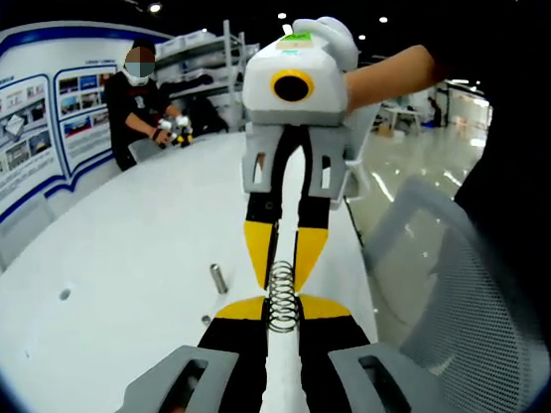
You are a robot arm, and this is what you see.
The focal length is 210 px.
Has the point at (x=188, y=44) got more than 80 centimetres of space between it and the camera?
Yes.
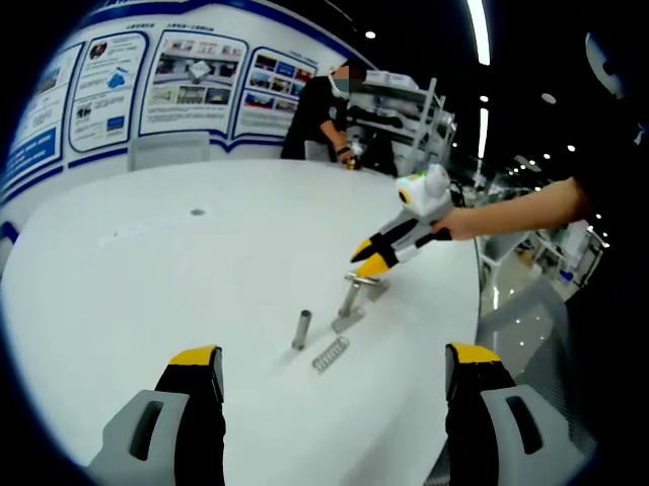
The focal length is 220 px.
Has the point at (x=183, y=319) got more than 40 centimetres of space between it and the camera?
No.
